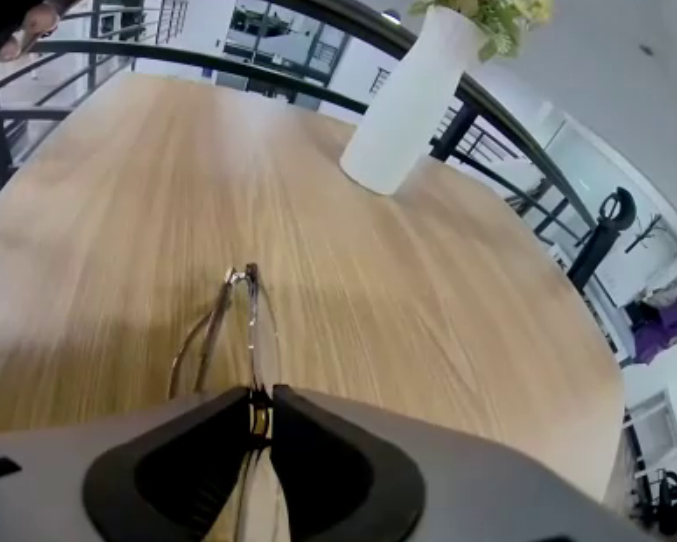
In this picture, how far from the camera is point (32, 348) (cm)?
Its depth is about 6.7 cm.
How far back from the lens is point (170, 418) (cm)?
That's 6.6 cm.
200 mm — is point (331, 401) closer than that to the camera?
Yes.
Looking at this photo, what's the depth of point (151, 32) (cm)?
Depth: 188.1 cm.
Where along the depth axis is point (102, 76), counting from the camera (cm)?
Maybe 102.2 cm.
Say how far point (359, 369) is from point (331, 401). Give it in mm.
It's about 69 mm.
